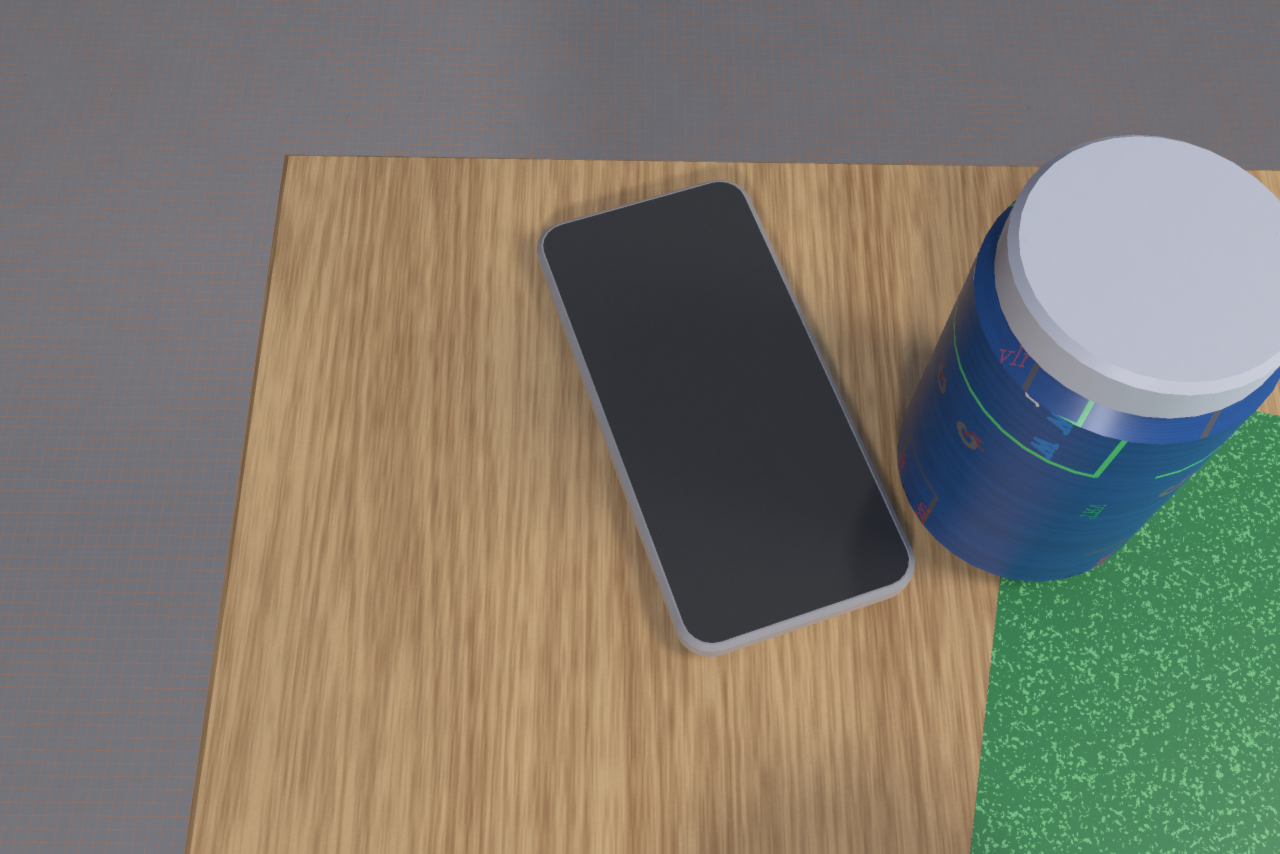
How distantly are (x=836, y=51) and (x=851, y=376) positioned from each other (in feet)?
3.224

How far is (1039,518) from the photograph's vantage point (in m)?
0.339

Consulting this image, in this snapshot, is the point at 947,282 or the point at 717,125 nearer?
the point at 947,282

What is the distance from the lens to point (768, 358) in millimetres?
404

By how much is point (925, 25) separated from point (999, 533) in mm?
1086

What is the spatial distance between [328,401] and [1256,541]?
0.276 meters

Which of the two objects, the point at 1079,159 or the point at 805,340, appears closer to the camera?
the point at 1079,159

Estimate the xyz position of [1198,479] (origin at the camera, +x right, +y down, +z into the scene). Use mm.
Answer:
(165, 16, 398)

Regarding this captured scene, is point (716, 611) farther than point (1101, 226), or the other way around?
point (716, 611)

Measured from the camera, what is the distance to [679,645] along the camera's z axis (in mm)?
374

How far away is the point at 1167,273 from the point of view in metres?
0.289

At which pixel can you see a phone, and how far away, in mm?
(721, 419), 395 mm

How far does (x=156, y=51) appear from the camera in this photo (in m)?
1.302

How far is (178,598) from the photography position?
1.066 metres

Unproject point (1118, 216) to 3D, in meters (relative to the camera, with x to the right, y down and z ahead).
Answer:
(0.105, -0.046, 0.296)

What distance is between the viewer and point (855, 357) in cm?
41.4

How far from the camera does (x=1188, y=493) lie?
396 millimetres
